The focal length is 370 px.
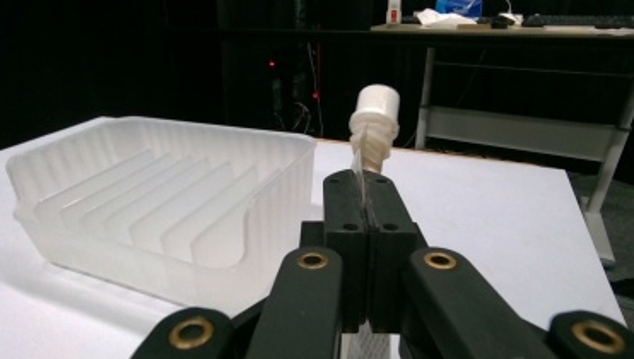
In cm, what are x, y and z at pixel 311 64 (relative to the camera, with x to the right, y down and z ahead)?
(-2.8, -64.7, 210.2)

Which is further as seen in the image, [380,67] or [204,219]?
[380,67]

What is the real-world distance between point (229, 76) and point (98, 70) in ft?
1.794

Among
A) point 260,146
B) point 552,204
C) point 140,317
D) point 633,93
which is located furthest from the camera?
point 633,93

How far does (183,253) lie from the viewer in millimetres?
257

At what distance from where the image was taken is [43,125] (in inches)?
43.59

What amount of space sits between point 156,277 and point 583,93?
190.7cm

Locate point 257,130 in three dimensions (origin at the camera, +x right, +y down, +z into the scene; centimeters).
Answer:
(-5.5, -4.5, 34.7)

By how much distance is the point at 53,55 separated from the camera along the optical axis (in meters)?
1.101

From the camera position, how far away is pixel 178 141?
0.378 m

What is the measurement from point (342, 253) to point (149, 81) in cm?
151.4

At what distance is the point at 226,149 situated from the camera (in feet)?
1.184

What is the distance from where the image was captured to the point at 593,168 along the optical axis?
1.746 m

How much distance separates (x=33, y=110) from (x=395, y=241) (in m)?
1.317

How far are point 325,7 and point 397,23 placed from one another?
2.145ft

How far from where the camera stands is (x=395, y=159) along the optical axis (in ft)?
1.657

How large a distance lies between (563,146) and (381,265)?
196.4 cm

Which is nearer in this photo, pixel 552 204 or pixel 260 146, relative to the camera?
pixel 260 146

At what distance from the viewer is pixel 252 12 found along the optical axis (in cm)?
165.3

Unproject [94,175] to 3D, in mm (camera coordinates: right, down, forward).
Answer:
(-201, -4, 337)

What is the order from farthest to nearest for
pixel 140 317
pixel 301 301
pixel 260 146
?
1. pixel 260 146
2. pixel 140 317
3. pixel 301 301

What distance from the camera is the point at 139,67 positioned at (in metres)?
1.356

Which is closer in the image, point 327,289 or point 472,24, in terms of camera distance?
point 327,289
